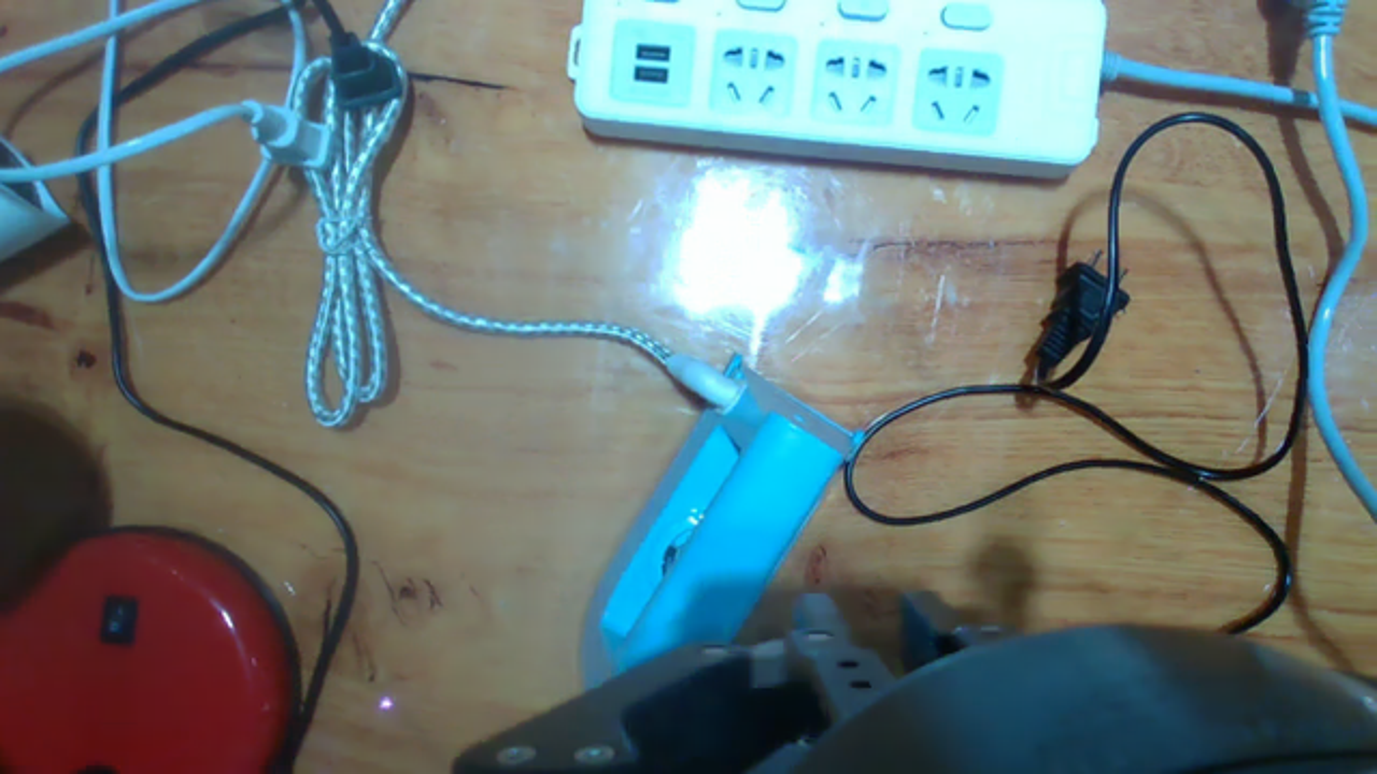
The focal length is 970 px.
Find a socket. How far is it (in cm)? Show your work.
Pixel: (958, 99)
Edges: (916, 87), (1002, 97)
Size in the image = √((1002 − 916)² + (97 − 87)²) = 87 px
Real size ≈ 3.5 cm
Depth = focal length × real size / size in the image = 970 × 3.5 / 87 = 39.0 cm
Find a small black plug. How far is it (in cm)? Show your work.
Pixel: (366, 78)
Edges: (331, 77), (390, 62)
Size in the image = √((390 − 331)² + (77 − 62)²) = 61 px
Real size ≈ 2.4 cm
Depth = focal length × real size / size in the image = 970 × 2.4 / 61 = 38.2 cm
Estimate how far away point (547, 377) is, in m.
0.436
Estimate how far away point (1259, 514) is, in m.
0.425
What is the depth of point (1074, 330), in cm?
40.8
